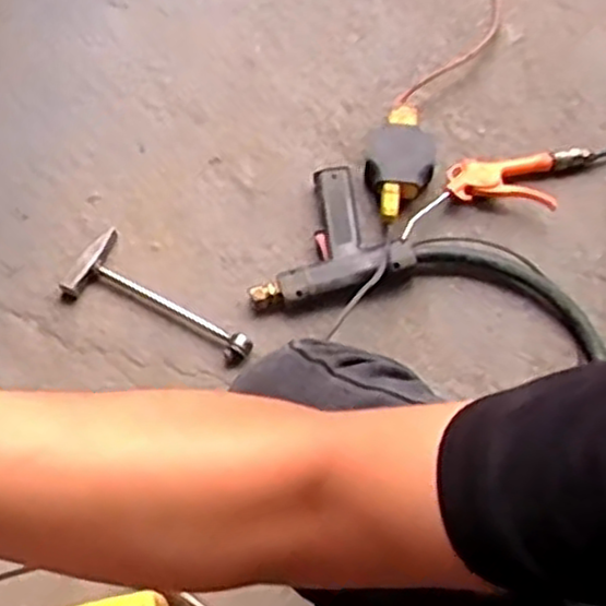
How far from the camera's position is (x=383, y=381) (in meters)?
0.449

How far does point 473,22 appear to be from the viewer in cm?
112.2

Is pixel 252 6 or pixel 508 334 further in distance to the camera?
pixel 252 6

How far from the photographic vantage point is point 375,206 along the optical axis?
1.017 metres

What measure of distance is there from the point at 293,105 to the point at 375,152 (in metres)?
0.135

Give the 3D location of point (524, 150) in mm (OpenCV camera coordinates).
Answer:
(286, -197, 1065)

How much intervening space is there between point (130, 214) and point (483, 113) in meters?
0.478

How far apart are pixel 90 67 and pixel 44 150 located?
141 millimetres

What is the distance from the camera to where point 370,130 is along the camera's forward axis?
1.048 m

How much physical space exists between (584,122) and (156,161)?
1.820 ft

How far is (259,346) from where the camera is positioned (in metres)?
0.957

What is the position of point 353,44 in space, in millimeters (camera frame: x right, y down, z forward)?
(69, -358, 1129)

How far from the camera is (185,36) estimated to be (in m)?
1.129

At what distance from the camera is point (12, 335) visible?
962 mm

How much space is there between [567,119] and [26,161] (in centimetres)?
70.6

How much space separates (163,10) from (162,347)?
1.654ft

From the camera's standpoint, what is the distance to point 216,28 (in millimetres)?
1144

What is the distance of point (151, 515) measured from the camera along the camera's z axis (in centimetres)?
30.7

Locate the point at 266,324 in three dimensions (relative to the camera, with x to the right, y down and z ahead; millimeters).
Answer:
(-43, 26, 971)

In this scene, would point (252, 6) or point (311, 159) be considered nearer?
point (311, 159)

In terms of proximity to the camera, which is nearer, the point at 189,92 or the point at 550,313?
the point at 550,313
